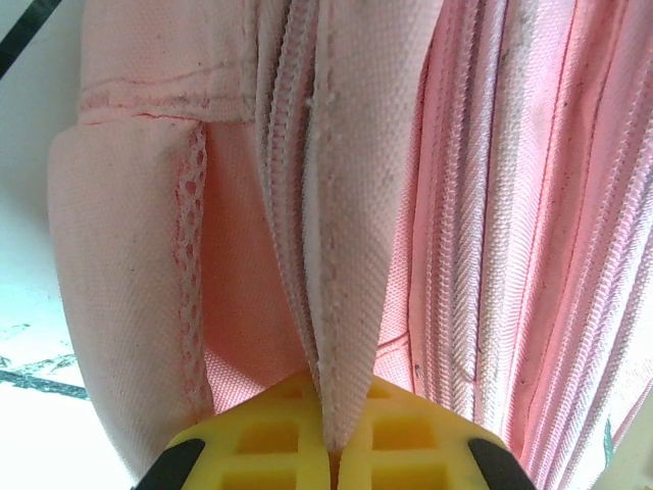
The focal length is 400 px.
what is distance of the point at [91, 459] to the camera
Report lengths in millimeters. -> 133 mm.
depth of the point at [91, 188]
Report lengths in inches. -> 3.0 in.
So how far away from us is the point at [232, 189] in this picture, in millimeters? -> 86 mm.
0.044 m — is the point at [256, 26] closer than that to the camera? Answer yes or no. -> No.
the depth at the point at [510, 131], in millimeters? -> 99 mm.
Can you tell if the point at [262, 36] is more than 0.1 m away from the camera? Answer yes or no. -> No.
